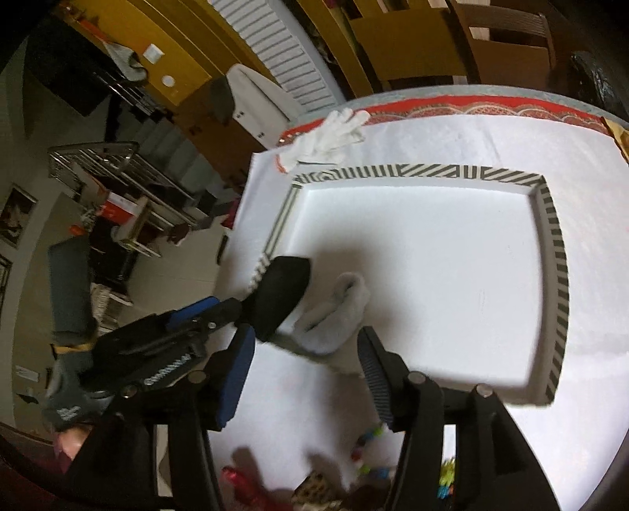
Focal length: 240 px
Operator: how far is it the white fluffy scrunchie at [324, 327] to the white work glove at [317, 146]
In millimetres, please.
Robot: 320 millimetres
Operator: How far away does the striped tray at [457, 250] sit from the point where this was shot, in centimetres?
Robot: 20.8 centimetres
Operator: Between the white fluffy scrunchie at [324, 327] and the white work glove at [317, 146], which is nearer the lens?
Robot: The white fluffy scrunchie
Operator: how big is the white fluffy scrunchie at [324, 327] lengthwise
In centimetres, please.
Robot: 8.0 centimetres
